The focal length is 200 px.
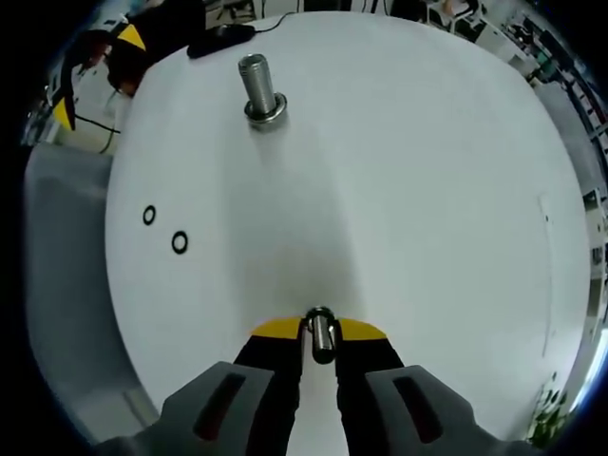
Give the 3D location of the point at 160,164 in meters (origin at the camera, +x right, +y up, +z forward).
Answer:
(-0.152, 0.069, 0.154)

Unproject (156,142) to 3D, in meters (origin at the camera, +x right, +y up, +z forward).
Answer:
(-0.173, 0.101, 0.159)

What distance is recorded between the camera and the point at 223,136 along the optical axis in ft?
0.509

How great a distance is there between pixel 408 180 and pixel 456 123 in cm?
11.6

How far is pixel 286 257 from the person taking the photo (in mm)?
138

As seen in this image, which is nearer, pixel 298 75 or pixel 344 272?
pixel 344 272

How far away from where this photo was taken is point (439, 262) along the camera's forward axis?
0.135 meters

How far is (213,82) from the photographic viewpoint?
17.0 cm

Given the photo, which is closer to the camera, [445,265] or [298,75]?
[445,265]

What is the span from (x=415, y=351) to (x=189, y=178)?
239mm

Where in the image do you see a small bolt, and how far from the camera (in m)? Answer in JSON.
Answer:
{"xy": [322, 340], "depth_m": 0.096}

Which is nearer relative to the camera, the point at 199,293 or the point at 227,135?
the point at 199,293

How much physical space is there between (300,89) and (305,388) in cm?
26.4

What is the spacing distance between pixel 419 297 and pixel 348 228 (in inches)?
3.03

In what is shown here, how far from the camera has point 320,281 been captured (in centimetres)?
13.5

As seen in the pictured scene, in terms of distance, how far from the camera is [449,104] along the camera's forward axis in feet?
0.528

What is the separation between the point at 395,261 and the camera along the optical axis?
0.446 feet

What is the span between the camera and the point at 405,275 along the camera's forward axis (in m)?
0.134
